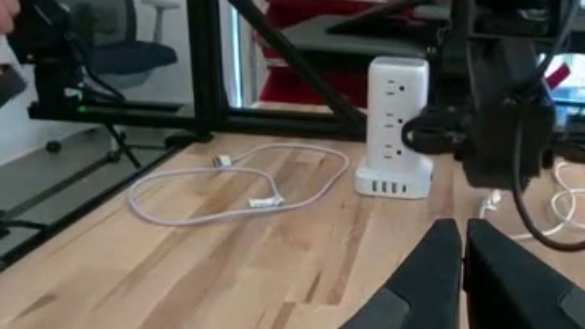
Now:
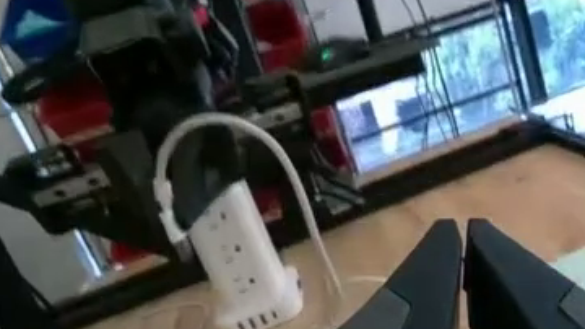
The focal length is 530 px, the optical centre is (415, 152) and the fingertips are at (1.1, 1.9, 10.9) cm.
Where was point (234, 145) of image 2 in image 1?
[436, 32]
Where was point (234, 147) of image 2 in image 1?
[436, 33]
